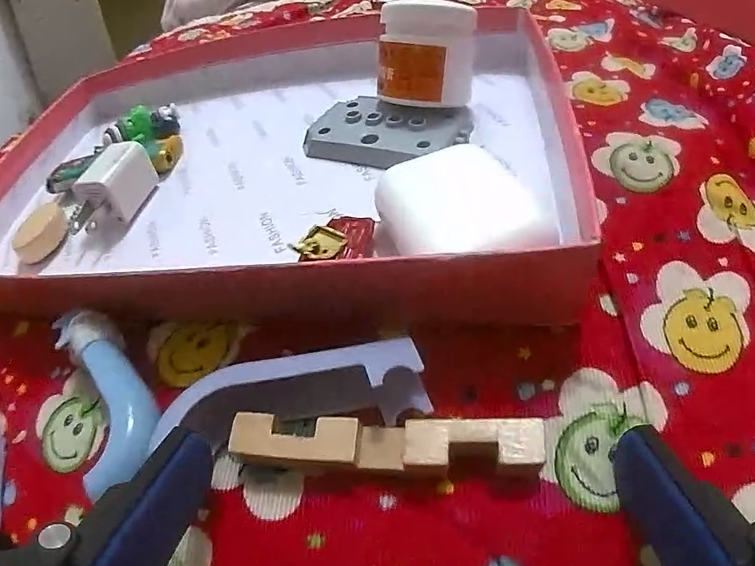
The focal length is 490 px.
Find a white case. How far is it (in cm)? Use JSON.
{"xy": [464, 212], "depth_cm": 13.3}
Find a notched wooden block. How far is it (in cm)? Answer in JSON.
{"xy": [388, 444], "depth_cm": 11.2}
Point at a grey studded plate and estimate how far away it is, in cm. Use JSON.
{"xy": [388, 130], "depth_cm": 18.9}
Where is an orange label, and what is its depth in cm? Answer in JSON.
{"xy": [425, 65], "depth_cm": 17.8}
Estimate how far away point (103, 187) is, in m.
0.165
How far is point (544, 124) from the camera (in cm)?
18.6
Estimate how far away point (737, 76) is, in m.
0.225
